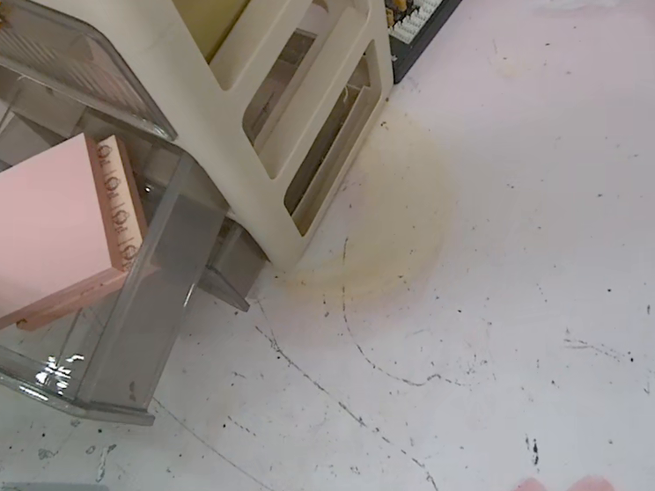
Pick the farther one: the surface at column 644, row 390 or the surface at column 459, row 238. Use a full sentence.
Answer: Ranking the surface at column 644, row 390 and the surface at column 459, row 238 by depth, the farther comes out as the surface at column 459, row 238.
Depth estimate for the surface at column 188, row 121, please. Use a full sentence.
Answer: The surface at column 188, row 121 appears at a camera distance of 235 mm.
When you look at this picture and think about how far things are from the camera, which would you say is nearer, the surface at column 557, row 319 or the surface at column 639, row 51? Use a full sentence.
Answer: From the camera's viewpoint, the closer of the surface at column 557, row 319 and the surface at column 639, row 51 is the surface at column 557, row 319.
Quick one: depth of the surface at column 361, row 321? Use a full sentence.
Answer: The depth at the surface at column 361, row 321 is 377 mm.
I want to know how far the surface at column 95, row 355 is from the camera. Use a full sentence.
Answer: The surface at column 95, row 355 lies at roughly 240 mm from the camera.
